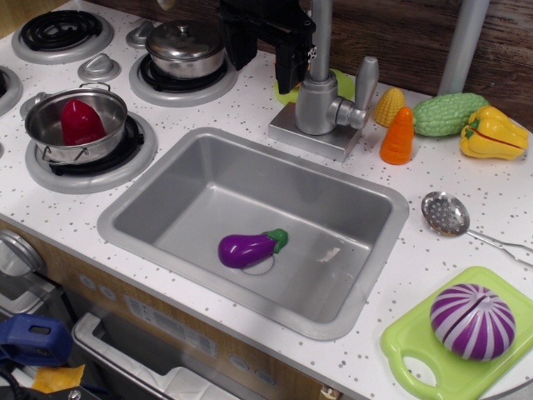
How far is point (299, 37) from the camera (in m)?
0.383
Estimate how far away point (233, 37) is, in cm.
42.7
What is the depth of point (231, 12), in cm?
41.6
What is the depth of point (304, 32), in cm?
36.8
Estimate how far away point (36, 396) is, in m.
0.262
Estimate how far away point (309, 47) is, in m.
0.384
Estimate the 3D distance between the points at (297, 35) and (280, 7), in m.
0.027
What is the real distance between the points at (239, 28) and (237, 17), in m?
0.010
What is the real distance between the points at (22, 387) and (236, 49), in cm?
30.3
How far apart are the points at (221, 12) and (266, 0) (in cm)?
6.0
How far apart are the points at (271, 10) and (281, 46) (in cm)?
2.7
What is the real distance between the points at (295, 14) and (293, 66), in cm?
3.8
